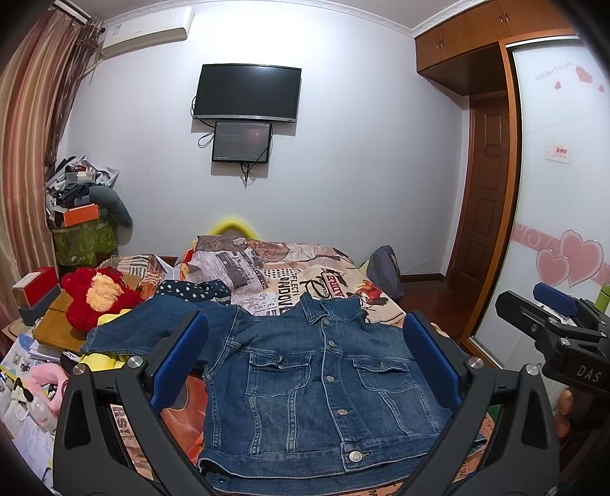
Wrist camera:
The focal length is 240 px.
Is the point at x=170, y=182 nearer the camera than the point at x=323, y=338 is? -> Nope
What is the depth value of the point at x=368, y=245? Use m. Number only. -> 1.97
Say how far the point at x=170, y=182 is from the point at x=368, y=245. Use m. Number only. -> 1.68
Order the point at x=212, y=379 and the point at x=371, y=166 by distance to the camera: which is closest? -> point at x=212, y=379
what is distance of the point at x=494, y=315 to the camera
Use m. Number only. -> 1.01
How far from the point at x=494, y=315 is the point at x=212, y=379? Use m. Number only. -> 1.45
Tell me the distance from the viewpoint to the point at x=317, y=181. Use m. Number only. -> 1.71
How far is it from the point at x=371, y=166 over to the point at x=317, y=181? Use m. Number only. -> 0.47
